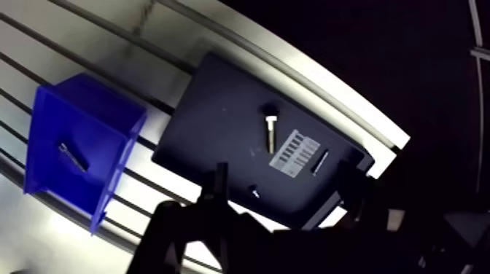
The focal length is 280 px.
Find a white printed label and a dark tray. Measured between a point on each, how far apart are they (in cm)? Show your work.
White printed label: at (300, 146), depth ≈ 29.9 cm
Dark tray: at (215, 131), depth ≈ 29.4 cm
Gap across the image ≈ 9.2 cm
Depth gap = 29.9 - 29.4 = 0.5 cm
Total distance = √(gap across the image² + depth gap²) = √(9.2² + 0.5²) = 9.2 cm
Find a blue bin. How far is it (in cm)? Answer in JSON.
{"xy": [80, 153], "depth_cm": 31.7}
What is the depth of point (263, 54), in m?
0.272
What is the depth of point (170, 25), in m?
0.254
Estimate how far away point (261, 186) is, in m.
0.323
